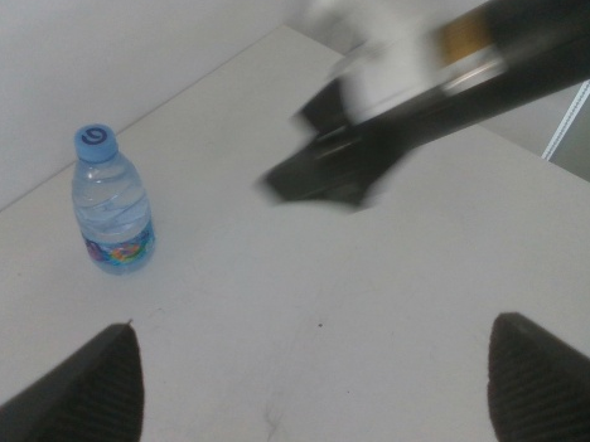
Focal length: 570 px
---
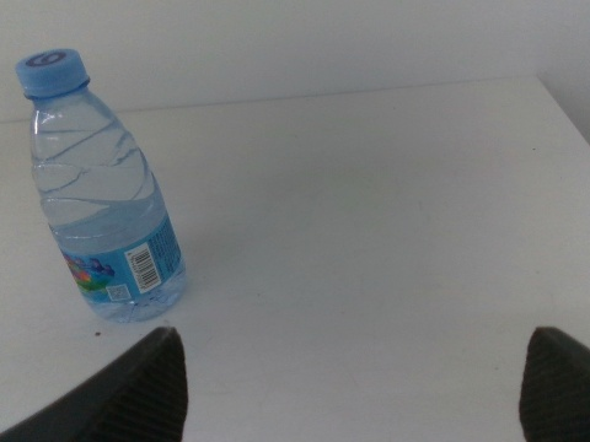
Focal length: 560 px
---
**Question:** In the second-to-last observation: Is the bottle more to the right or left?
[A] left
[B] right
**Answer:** A

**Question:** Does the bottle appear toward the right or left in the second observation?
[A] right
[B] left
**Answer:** B

